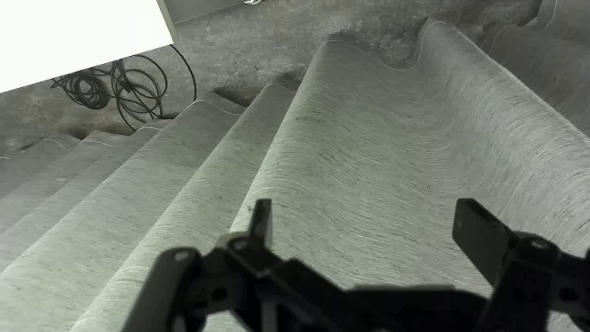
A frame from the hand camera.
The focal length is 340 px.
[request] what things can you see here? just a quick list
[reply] grey fabric, black cable, concrete floor, white panel, black gripper fingers
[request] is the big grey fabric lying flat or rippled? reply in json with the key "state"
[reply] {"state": "rippled"}
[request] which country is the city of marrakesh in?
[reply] morocco
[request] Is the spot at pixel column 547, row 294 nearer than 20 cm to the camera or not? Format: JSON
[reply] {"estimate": true}
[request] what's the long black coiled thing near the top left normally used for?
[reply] carrying power or signals
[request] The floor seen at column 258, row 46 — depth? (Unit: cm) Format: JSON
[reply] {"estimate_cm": 156.3}
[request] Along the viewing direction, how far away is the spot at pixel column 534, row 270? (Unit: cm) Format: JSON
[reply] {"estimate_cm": 9.4}
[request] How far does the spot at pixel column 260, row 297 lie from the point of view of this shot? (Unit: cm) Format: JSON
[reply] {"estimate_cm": 9.9}
